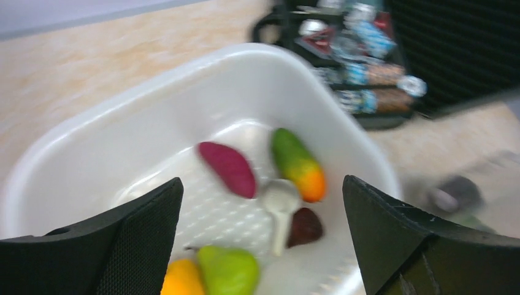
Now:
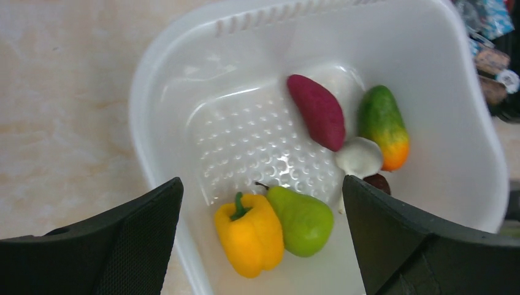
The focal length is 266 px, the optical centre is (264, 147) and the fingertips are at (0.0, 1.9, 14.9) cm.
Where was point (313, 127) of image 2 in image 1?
[225, 183]
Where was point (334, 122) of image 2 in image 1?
[238, 173]
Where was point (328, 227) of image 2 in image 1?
[253, 274]
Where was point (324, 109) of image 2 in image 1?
[226, 165]
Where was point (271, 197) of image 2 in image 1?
[198, 258]
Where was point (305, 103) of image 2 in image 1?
[211, 164]
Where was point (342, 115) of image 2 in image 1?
[250, 164]
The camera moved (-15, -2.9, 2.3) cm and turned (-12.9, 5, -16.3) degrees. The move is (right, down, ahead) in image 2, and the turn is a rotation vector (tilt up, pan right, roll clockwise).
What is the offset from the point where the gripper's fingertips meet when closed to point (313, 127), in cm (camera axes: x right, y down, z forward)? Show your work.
Same point in image 1: (225, 183)
Lens distortion: small
With the camera's turn undone = (225, 183) rotated by (12.9, -5, 16.3) degrees = (201, 108)
Disparity in x = 201 − 313 = -112 px
Pixels from centre = 201 − 264 = -63 px
Depth = (focal length × move right − pixels from centre × move ahead) / disparity = (266 × (-15) − (-63) × 2.3) / (-112) = (-3990 − (-144.9)) / (-112) = -3845.1 / (-112) = 34.3 cm
Right of the camera = (x − centre x) × depth / focal length = (313 − 264) × 34.3 / 266 = 6.3 cm
Down from the camera = (y − centre y) × depth / focal length = (127 − 147) × 34.3 / 266 = -2.6 cm
Offset = (right, down, depth) − fingertips = (6.3, -2.6, 34.3) − (0.0, 1.9, 14.9) = (6.3, -4.5, 19.4) cm
Between the fingers? no
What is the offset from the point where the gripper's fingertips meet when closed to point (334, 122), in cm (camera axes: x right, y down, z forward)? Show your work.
Same point in image 1: (238, 173)
Lens distortion: small
With the camera's turn undone = (238, 173) rotated by (12.9, -5, 16.3) degrees = (216, 102)
Disparity in x = 216 − 334 = -118 px
Pixels from centre = 216 − 264 = -48 px
Depth = (focal length × move right − pixels from centre × move ahead) / disparity = (266 × (-15) − (-48) × 2.3) / (-118) = (-3990 − (-110.4)) / (-118) = -3879.6 / (-118) = 32.9 cm
Right of the camera = (x − centre x) × depth / focal length = (334 − 264) × 32.9 / 266 = 8.7 cm
Down from the camera = (y − centre y) × depth / focal length = (122 − 147) × 32.9 / 266 = -3.1 cm
Offset = (right, down, depth) − fingertips = (8.7, -3.1, 32.9) − (0.0, 1.9, 14.9) = (8.7, -5.0, 18.0) cm
Between the fingers? no
